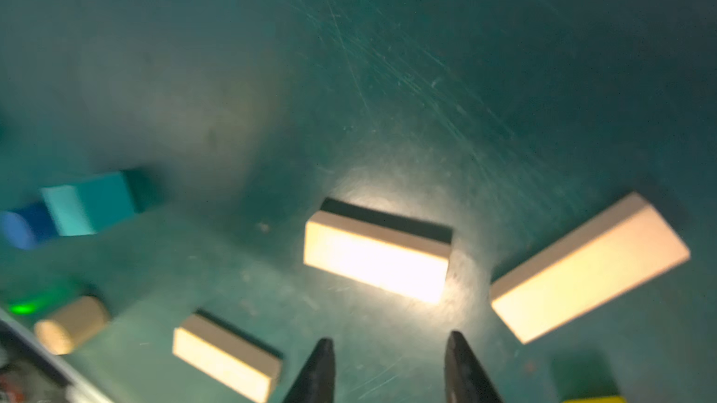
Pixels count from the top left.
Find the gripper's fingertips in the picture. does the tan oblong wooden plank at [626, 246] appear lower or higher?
higher
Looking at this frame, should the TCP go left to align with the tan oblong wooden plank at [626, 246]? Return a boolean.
false
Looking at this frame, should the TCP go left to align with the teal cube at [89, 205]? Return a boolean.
true
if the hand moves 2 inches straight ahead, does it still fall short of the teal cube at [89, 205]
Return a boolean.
true
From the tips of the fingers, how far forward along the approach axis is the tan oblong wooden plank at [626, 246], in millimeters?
roughly 36 millimeters
